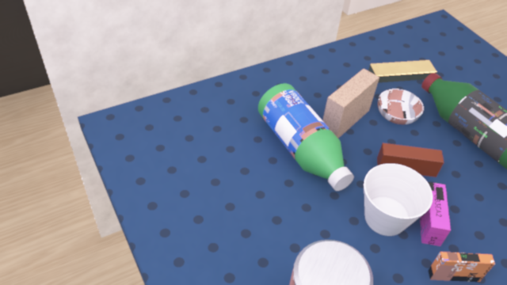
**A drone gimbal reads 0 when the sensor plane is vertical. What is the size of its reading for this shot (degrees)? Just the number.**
48

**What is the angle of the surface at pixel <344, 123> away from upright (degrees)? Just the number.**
0

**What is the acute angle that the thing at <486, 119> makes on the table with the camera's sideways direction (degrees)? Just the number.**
56

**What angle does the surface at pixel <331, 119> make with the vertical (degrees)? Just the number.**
0

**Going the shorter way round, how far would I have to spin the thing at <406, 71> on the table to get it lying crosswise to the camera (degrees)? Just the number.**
10

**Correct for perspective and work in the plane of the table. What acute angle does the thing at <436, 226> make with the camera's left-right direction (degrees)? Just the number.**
80

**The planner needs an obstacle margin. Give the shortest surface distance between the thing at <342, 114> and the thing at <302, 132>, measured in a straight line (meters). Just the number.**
0.013

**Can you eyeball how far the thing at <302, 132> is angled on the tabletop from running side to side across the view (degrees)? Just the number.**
61

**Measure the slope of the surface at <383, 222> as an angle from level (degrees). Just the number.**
76

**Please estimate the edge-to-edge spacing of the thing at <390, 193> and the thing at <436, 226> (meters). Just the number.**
0.009

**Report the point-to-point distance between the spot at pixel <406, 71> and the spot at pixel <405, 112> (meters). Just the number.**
0.085

